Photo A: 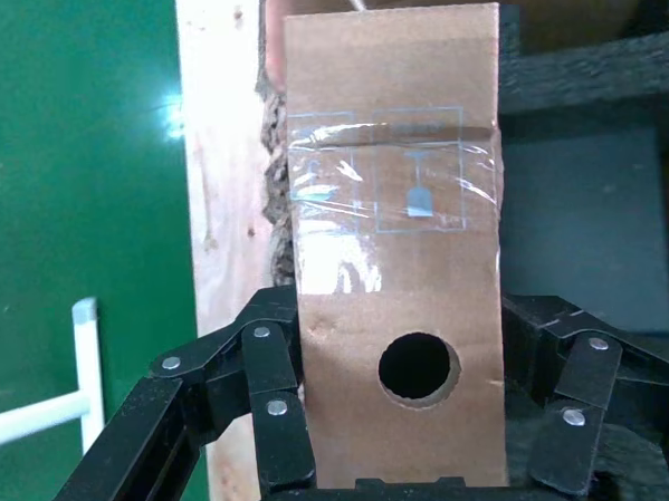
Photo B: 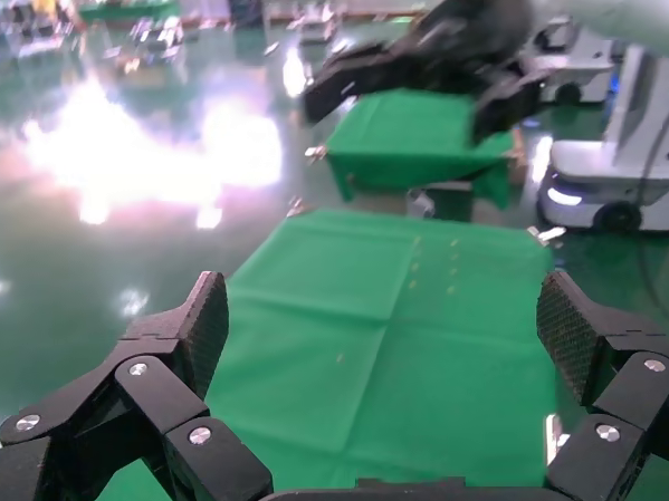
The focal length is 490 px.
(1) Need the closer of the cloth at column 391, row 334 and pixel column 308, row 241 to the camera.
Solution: The cloth at column 391, row 334.
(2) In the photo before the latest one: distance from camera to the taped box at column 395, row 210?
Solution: Approx. 12.3 cm.
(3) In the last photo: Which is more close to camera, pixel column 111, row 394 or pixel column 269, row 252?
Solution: Pixel column 111, row 394.
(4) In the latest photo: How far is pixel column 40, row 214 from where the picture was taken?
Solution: Approx. 167.8 cm.
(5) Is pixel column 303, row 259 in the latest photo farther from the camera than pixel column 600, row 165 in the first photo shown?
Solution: Yes.
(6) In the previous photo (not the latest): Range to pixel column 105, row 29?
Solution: Approx. 54.6 cm.
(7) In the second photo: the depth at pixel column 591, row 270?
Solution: Approx. 122.2 cm.
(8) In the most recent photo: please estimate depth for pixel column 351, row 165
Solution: Approx. 132.8 cm.
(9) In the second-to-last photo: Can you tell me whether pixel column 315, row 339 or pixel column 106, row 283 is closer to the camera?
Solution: Pixel column 315, row 339.
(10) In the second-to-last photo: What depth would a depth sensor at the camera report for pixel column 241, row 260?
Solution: Approx. 44.9 cm.
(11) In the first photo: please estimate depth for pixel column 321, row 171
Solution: Approx. 12.4 cm.
